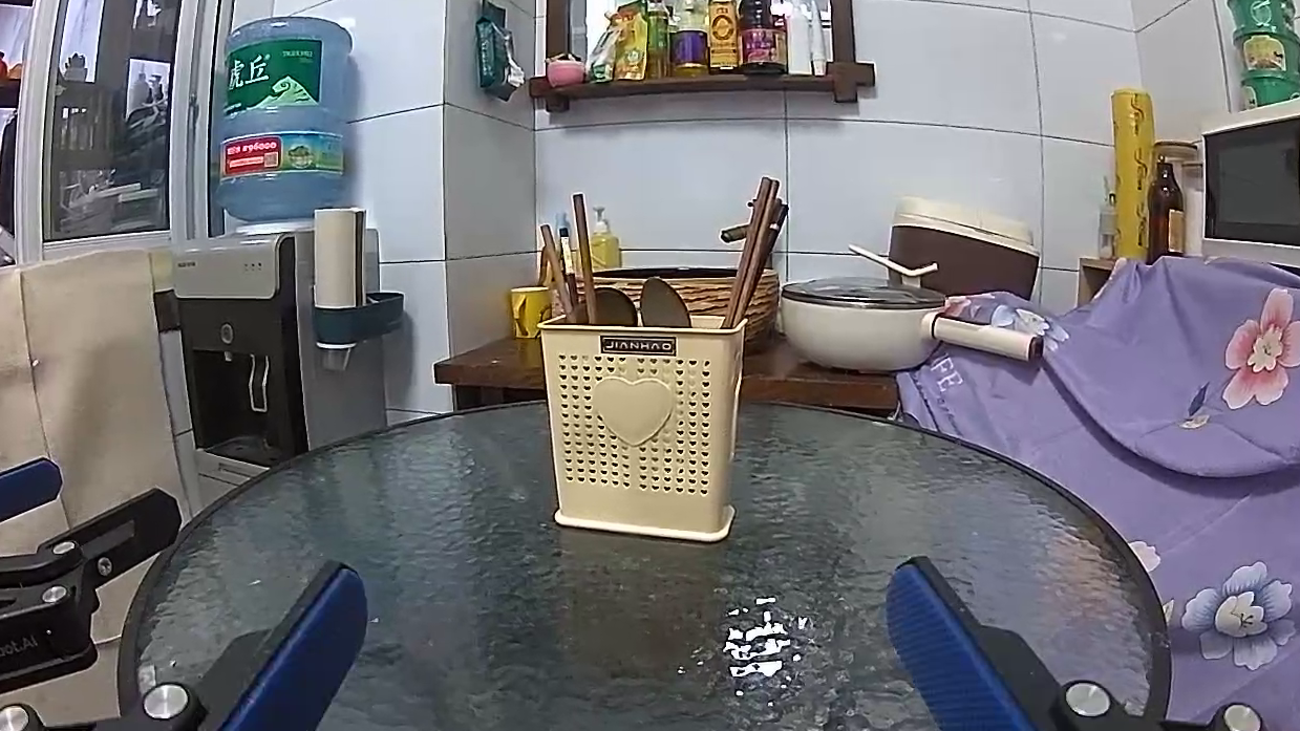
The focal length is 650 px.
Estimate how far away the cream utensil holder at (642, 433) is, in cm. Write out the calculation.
Physical size ≈ 13.4 cm
Edges: (551, 419), (735, 431)
Size in the image = sqrt((735 - 551)^2 + (431 - 419)^2) = 184 px
Distance from the camera = focal length * physical size / size in the image = 650 * 13.4 / 184 = 47.3 cm
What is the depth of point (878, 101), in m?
1.253
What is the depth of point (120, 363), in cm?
93.0
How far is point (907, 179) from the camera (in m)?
1.272
